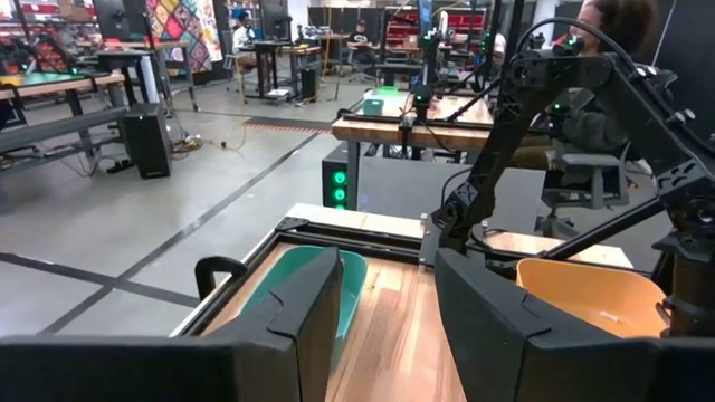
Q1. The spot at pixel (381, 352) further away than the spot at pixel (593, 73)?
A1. Yep.

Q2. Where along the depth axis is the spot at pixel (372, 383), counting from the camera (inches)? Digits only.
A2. 19.1

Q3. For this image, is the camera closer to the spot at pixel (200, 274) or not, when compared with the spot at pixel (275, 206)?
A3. Yep.

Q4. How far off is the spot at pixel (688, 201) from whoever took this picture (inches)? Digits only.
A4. 14.3

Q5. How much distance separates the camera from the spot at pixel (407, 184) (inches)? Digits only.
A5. 66.0

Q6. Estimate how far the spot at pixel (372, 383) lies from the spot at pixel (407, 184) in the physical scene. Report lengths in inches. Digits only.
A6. 49.3

